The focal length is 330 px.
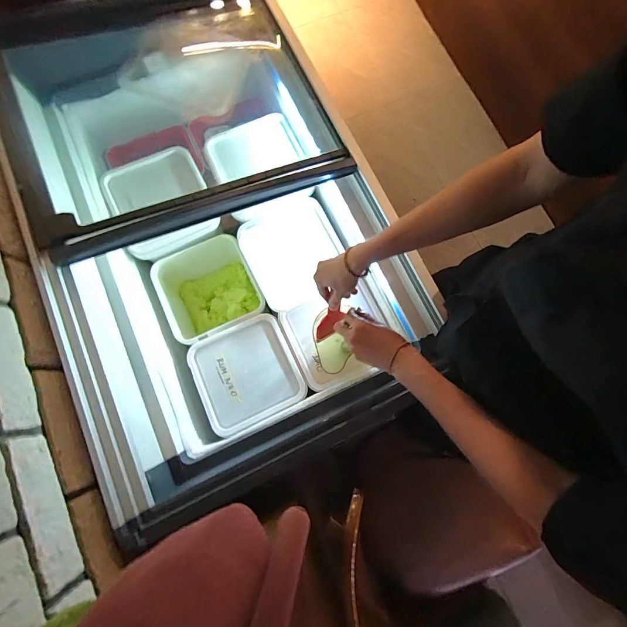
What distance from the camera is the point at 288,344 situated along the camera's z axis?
0.799 m

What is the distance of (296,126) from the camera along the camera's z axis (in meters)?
0.837

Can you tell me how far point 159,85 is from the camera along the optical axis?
81.5 cm

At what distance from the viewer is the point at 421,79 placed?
1.629 metres

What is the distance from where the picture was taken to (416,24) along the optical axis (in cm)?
158.7

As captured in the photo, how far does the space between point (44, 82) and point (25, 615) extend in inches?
38.24

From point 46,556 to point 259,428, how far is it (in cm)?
34.9

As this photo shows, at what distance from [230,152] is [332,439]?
699 millimetres

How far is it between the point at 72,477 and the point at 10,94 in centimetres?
84.3

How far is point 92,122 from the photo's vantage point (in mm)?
856

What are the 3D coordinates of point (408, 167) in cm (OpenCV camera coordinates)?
(47.5, -72.7, 163.5)

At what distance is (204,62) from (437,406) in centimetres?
93.0

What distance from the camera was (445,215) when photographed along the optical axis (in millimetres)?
407

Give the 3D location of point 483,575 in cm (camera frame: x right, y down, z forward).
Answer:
(41.4, 63.8, 79.7)

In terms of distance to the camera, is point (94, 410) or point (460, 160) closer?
point (94, 410)

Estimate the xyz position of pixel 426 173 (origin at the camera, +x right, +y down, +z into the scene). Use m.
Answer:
(0.562, -0.696, 1.632)

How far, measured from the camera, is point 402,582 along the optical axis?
78.0 cm

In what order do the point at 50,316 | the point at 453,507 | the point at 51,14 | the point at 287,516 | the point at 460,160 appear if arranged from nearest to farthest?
1. the point at 287,516
2. the point at 50,316
3. the point at 51,14
4. the point at 453,507
5. the point at 460,160

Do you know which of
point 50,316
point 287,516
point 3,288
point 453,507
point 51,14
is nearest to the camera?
point 287,516

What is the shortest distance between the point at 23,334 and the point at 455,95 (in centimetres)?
198.7

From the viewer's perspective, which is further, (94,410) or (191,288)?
(191,288)

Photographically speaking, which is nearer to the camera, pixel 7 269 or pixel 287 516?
pixel 287 516

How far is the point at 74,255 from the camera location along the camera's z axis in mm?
549
